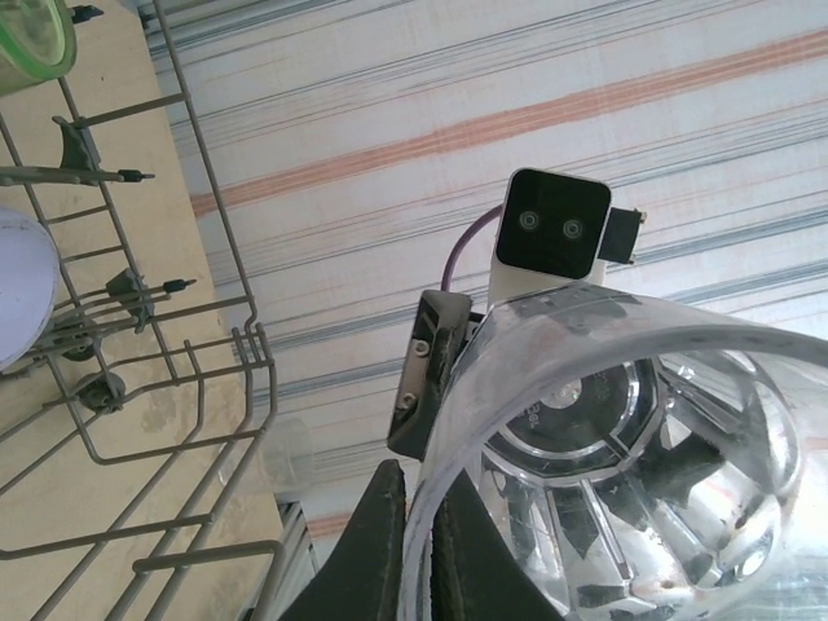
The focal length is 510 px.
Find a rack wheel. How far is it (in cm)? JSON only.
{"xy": [101, 397], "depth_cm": 38.8}
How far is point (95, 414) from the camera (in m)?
0.406
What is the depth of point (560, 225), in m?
0.205
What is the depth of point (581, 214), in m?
0.202
